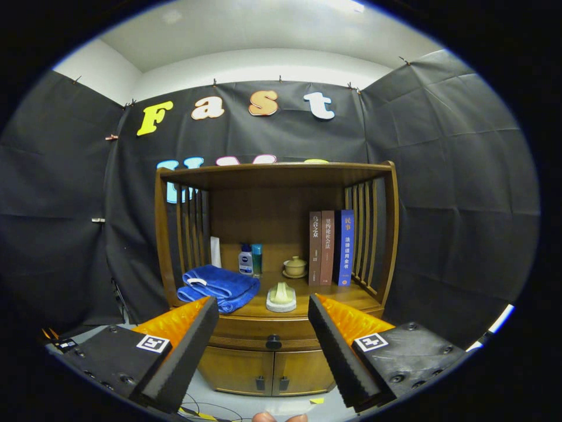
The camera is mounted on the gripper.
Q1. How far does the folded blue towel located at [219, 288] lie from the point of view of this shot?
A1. Close to 42.2 centimeters.

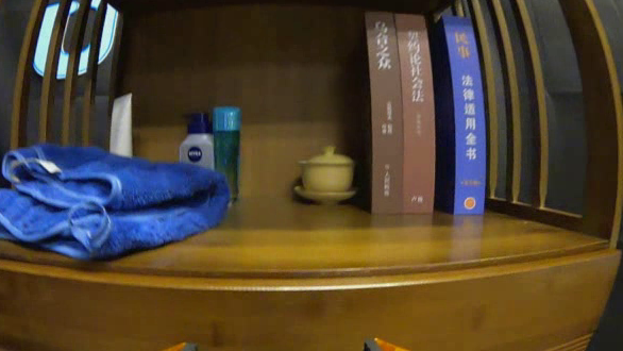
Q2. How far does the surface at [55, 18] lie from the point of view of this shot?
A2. Close to 29.1 centimeters.

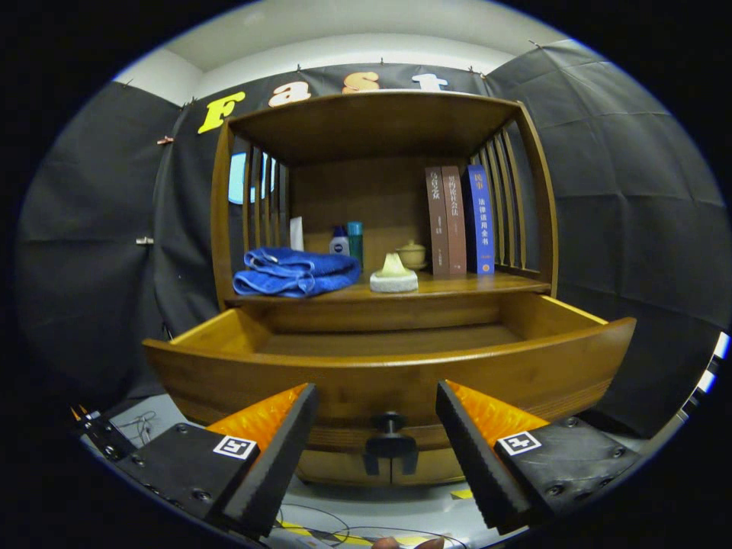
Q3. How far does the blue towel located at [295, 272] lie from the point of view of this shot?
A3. Close to 37.8 centimeters.

